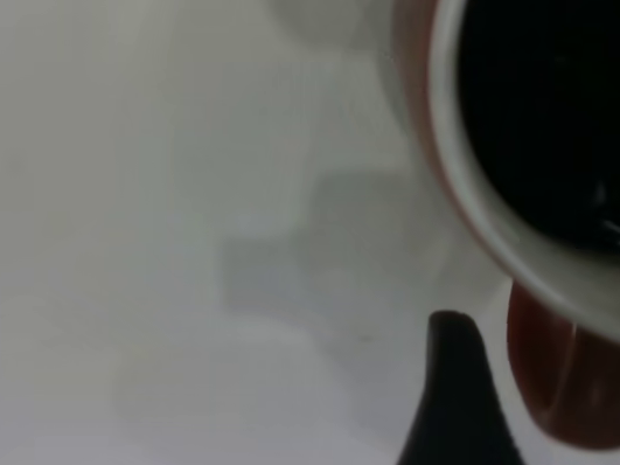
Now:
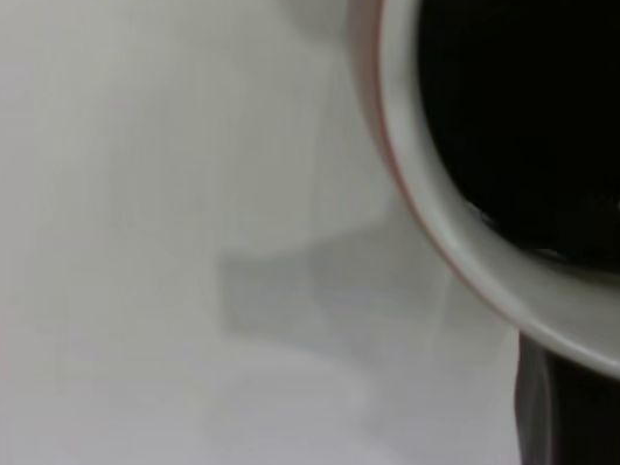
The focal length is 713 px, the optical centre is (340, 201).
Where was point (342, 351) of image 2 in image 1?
out of view
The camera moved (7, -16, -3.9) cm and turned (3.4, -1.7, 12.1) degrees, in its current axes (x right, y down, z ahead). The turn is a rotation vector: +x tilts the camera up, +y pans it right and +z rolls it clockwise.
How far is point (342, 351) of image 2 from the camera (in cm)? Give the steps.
In image 1: out of view, so can't triangulate
Depth ≈ 20.7 cm
